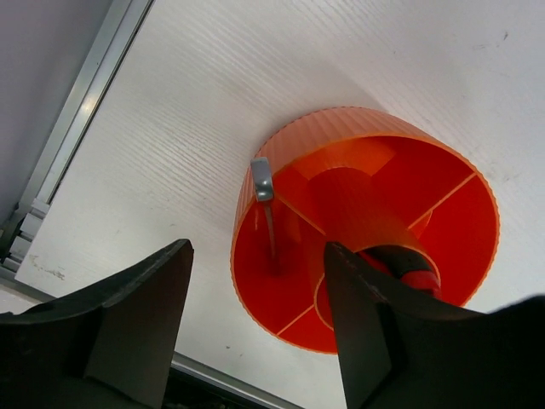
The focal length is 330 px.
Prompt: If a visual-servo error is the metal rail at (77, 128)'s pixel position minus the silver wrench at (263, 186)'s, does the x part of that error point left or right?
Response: left

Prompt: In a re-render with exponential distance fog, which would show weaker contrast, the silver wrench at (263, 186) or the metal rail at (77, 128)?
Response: the metal rail

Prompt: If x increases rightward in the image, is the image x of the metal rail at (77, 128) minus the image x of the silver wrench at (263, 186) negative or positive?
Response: negative

